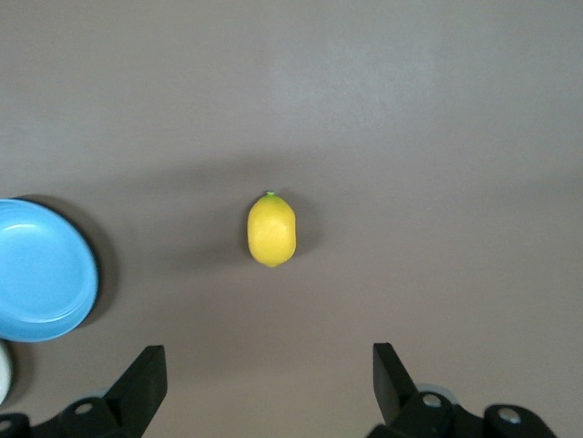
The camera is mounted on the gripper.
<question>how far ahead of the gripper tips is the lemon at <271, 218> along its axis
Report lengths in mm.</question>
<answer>To be level with the lemon at <271, 218>, the gripper must still advance 250 millimeters.</answer>
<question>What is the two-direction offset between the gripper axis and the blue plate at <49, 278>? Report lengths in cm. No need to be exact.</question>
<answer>To center the blue plate at <49, 278> on the tool axis, the gripper moves 32 centimeters to the left and 5 centimeters down.</answer>
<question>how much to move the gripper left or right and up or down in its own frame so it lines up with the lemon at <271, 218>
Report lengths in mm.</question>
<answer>Aligning the claw with the lemon at <271, 218> in the gripper frame takes 12 millimeters to the left and 33 millimeters up.</answer>
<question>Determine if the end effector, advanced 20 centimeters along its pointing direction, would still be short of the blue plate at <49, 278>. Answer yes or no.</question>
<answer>Yes.</answer>
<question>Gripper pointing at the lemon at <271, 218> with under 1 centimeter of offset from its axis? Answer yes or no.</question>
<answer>No.</answer>
